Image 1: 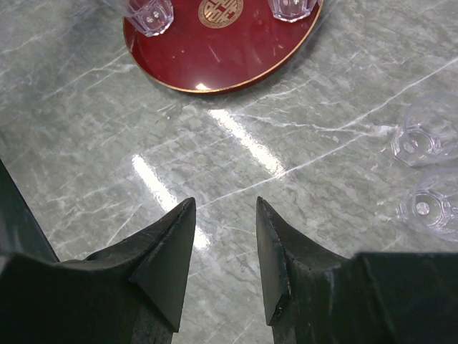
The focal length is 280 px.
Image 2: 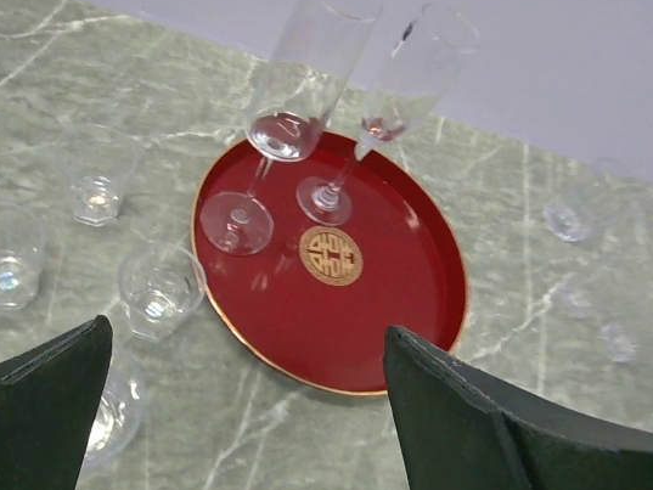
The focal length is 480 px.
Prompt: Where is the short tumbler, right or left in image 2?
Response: Left

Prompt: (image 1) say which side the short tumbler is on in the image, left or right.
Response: Right

